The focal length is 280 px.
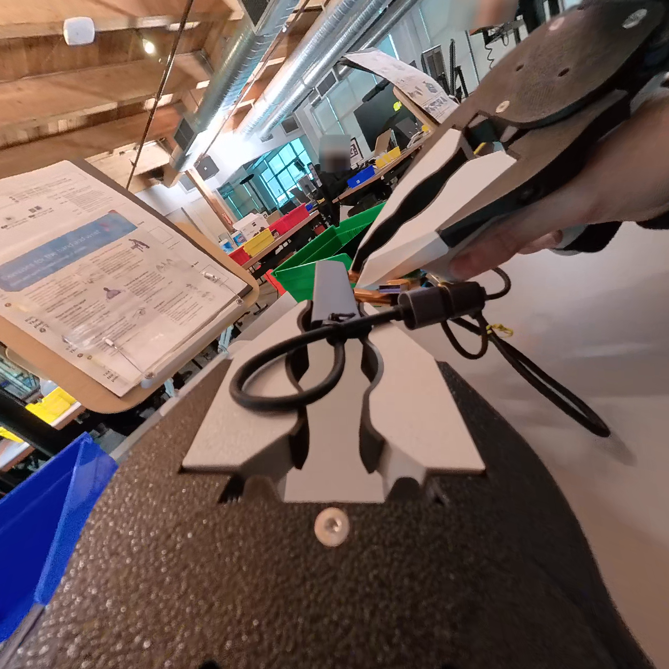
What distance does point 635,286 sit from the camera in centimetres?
22.4

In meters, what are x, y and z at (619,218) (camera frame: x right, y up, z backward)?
(0.144, 0.058, -0.141)

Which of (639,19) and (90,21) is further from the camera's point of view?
(90,21)

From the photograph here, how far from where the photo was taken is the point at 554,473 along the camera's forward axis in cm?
15.9

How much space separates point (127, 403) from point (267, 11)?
14.328ft

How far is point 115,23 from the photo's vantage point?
268.5 centimetres

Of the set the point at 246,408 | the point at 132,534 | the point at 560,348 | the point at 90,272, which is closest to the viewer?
the point at 132,534

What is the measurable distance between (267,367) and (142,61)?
587.2cm

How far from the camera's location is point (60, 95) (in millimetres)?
3287

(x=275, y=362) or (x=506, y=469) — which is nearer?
(x=506, y=469)

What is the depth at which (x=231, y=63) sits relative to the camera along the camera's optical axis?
3.65 m

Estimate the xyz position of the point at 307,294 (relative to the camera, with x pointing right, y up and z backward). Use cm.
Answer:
(-5.6, 8.3, -57.6)

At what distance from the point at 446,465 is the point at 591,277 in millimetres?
295

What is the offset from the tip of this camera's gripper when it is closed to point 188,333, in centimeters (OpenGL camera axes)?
(-24.4, -1.4, -31.6)

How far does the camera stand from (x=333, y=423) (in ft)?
0.94

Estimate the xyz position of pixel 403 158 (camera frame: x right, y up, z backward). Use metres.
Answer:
(0.806, 2.047, -3.269)

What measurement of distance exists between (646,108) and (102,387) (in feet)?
1.85

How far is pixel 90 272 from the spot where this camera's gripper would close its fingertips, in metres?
0.51

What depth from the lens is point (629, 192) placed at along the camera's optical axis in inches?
4.95

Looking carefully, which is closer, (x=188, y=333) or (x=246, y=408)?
(x=246, y=408)

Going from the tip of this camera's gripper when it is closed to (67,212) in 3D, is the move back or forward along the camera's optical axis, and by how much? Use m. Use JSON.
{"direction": "forward", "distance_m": 0.343}

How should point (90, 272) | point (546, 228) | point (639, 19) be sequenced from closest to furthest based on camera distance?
point (639, 19) < point (546, 228) < point (90, 272)

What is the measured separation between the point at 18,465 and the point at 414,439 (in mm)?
2423

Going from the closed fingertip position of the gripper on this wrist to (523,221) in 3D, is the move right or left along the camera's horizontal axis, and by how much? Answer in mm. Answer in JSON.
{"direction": "right", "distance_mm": 95}

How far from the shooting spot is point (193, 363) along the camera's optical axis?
2683 millimetres

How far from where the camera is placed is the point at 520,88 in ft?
0.42

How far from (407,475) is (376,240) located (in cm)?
14.7
